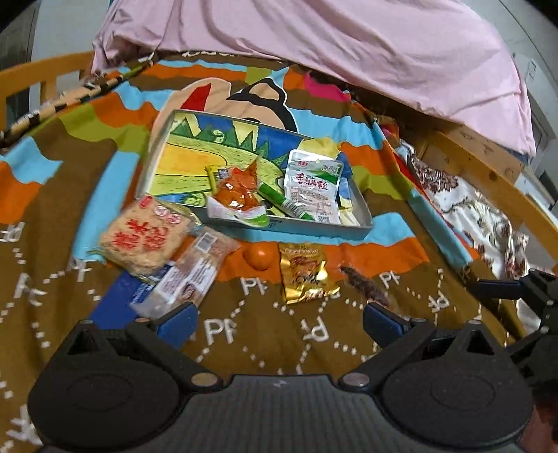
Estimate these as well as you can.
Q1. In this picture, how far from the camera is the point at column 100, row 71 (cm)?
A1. 47.7

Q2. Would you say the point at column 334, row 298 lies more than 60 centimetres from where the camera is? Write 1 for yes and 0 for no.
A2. 0

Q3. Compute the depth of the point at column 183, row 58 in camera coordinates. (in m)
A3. 0.533

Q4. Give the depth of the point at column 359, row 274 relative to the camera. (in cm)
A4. 32.5

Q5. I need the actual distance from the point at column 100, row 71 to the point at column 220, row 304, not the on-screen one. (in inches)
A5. 29.6

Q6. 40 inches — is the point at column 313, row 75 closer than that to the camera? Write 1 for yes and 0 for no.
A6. 1

